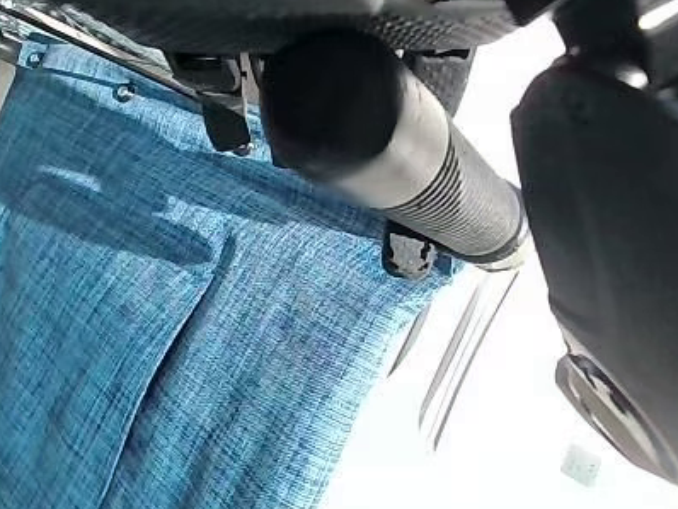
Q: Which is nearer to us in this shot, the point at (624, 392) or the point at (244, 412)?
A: The point at (624, 392) is the nearer one.
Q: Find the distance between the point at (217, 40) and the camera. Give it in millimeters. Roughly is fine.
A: It's 74 mm away.
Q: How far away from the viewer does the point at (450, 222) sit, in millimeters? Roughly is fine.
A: Maybe 130 mm.
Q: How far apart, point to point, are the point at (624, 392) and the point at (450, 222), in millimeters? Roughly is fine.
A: That's roughly 60 mm.
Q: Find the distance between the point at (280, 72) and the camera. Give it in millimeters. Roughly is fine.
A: Estimated at 78 mm.
